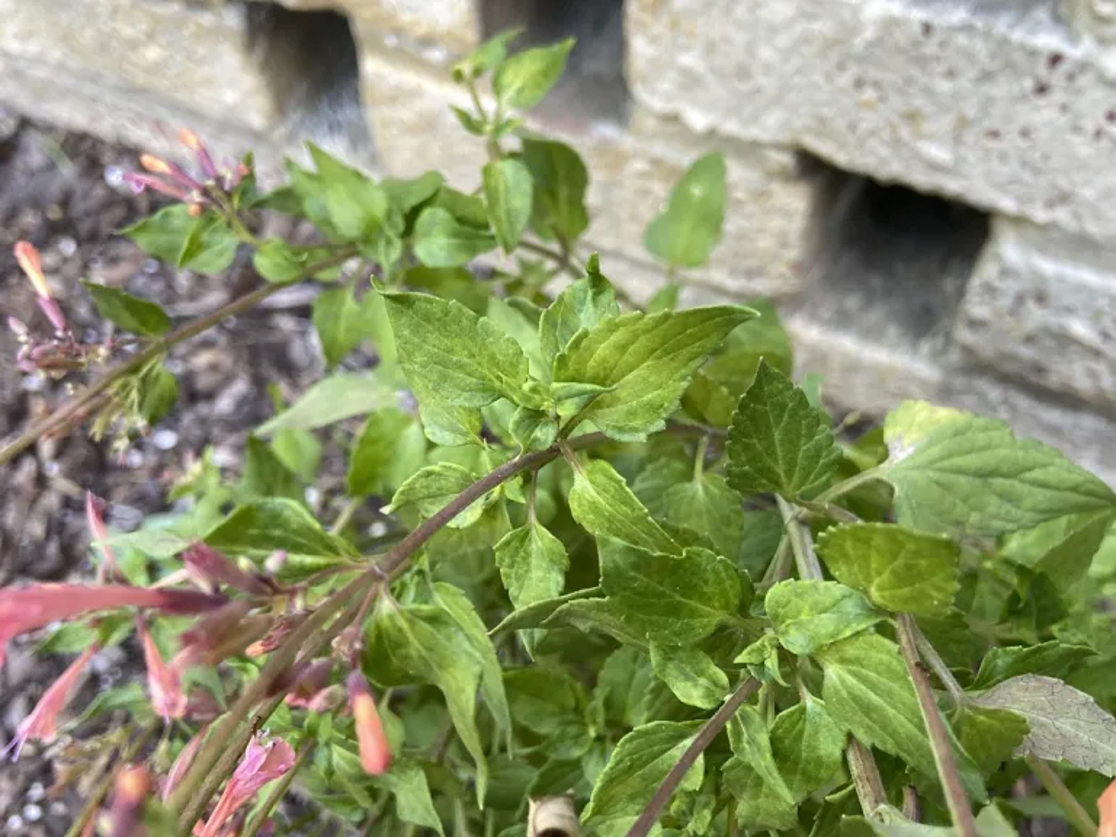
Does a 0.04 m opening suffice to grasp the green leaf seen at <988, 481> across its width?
yes
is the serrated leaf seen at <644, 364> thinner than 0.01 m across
no
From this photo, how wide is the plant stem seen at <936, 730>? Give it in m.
0.003 m
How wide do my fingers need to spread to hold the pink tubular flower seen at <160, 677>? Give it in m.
0.005 m
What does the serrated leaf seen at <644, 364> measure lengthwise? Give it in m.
0.039 m
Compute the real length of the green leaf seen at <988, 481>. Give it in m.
0.050 m
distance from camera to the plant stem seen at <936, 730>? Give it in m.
0.277 m
